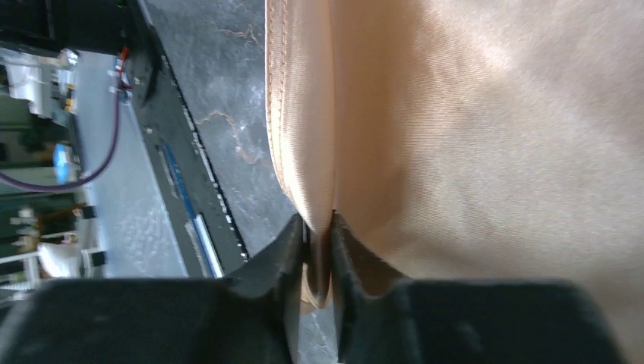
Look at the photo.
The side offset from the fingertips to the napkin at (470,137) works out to 5.7cm right.
